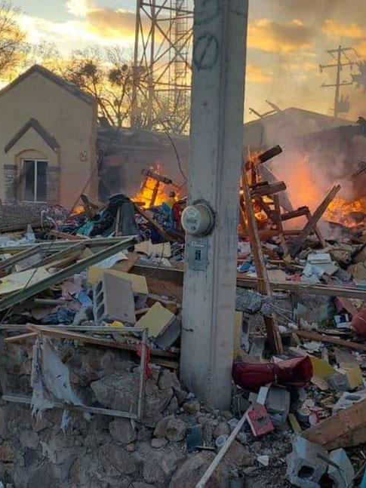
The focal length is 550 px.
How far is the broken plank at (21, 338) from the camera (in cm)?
441.0
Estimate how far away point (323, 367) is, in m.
5.602
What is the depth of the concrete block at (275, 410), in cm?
465.6
